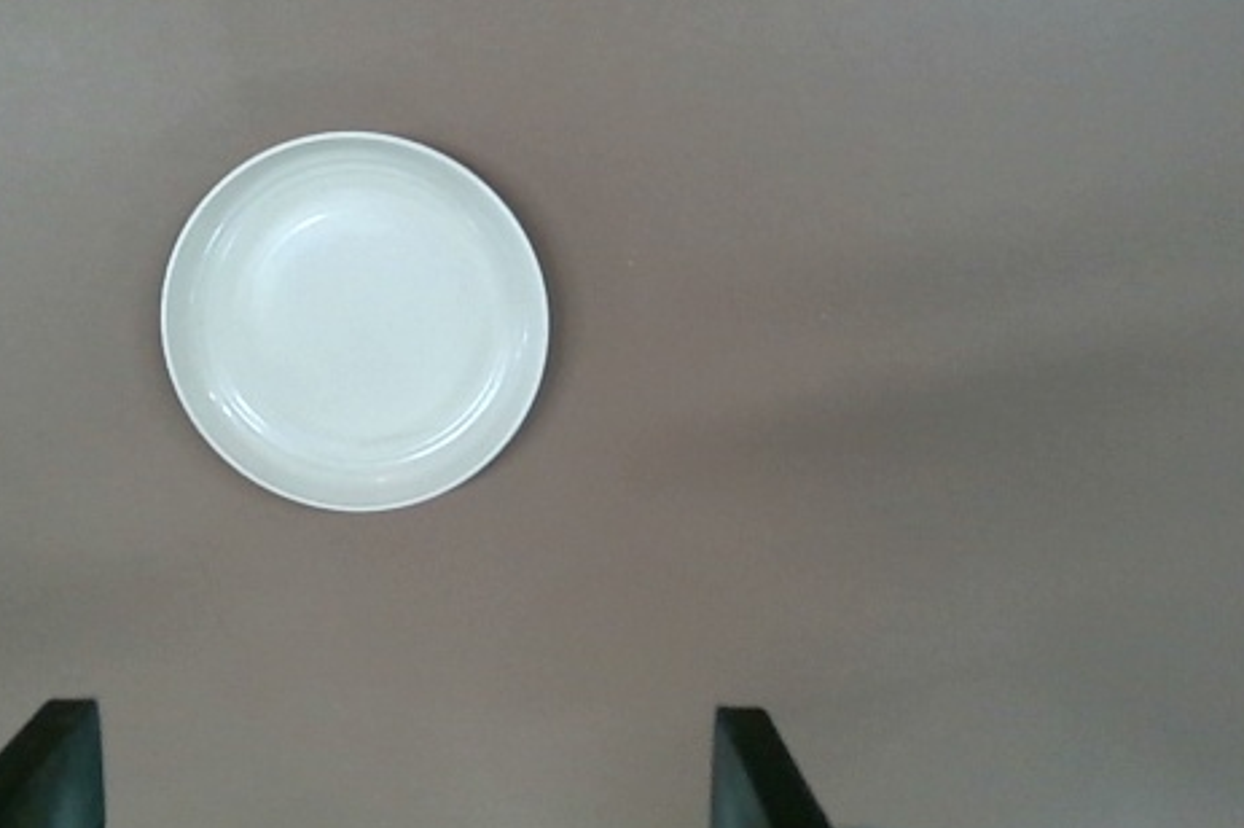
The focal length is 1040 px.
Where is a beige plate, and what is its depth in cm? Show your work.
Location: (358, 321)
Edges: (159, 322), (549, 322)
Size in the image = 549 - 159 = 390 px
True size ≈ 20.1 cm
Distance = focal length × true size / size in the image = 1040 × 20.1 / 390 = 53.6 cm
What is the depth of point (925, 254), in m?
0.550
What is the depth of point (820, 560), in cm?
58.8
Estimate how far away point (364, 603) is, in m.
0.595
